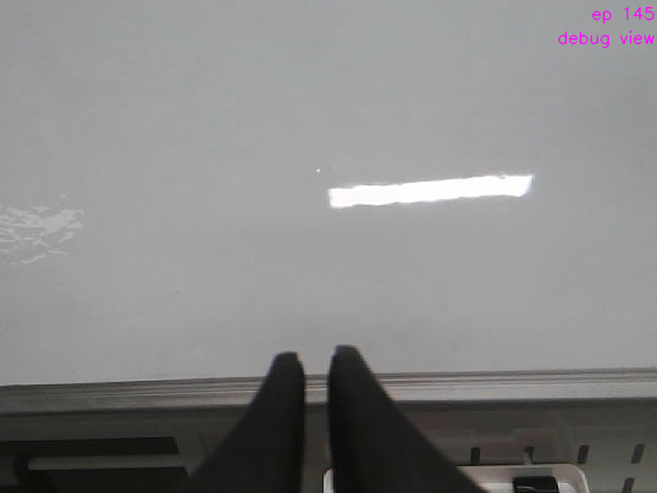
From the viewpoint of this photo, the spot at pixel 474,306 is 37 centimetres away.
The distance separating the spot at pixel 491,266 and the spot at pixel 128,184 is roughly 24 centimetres.
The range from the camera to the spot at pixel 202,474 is 8 centimetres.
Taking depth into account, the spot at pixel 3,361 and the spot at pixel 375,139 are 29 centimetres apart.
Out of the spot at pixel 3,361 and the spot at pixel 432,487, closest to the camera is the spot at pixel 432,487.
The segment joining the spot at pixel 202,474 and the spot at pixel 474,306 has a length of 31 centimetres.
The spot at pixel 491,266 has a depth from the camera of 37 centimetres.
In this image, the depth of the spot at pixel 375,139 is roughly 37 centimetres.
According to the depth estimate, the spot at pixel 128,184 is 39 centimetres from the camera.
